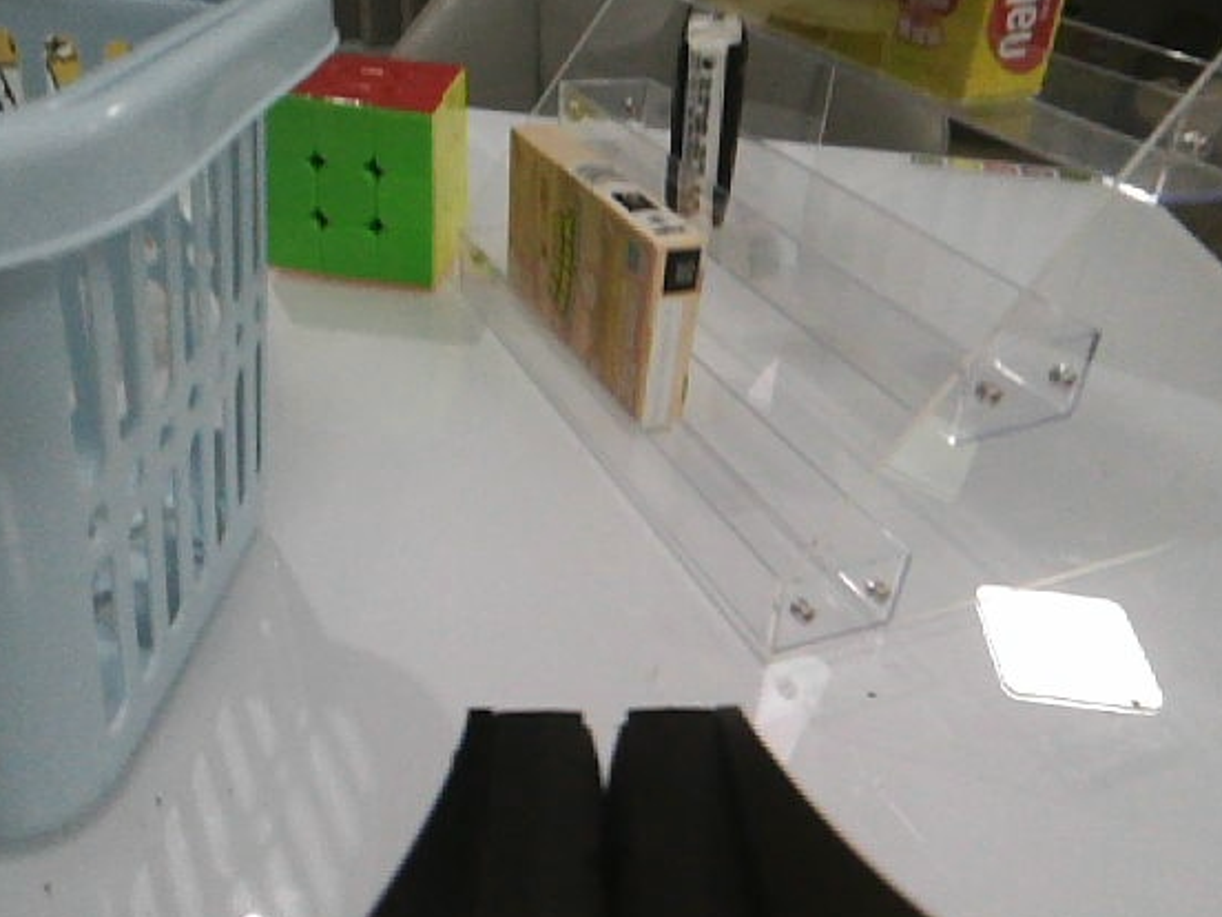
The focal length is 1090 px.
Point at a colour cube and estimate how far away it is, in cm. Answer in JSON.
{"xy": [364, 167], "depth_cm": 54.3}
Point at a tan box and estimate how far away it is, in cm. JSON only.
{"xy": [594, 269], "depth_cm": 47.9}
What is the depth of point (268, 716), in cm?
32.8
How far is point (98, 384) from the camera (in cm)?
23.3
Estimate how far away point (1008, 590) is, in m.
0.407
